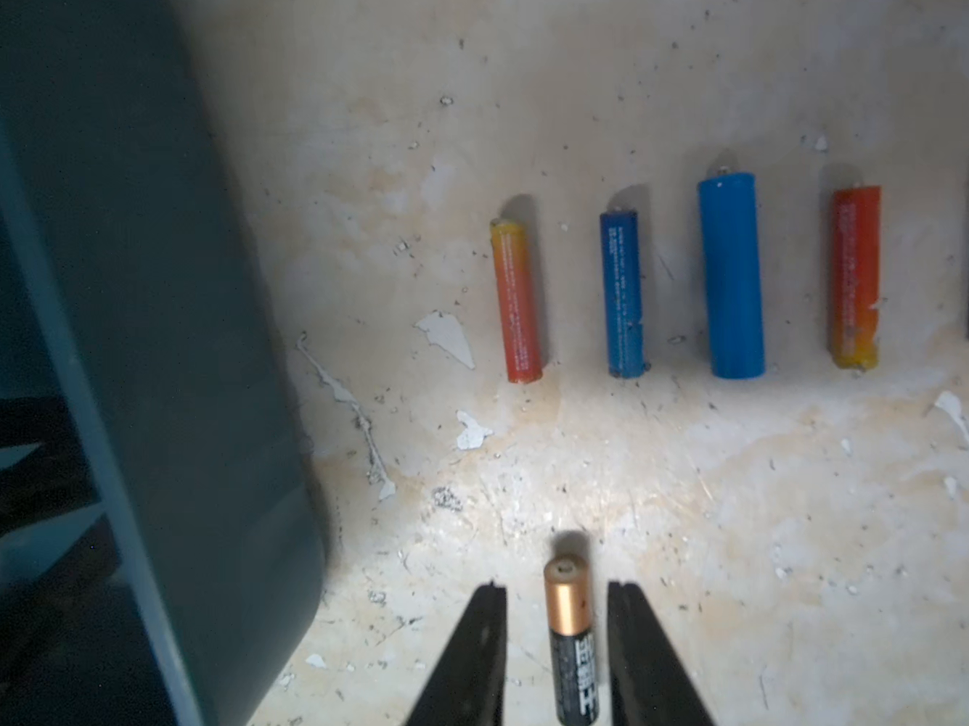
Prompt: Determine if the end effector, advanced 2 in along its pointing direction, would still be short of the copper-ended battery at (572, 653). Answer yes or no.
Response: No.

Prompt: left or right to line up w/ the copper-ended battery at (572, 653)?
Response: Right.

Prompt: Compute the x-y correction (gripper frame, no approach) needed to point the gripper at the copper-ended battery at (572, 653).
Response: 0.4 in right, then 2.2 in down.

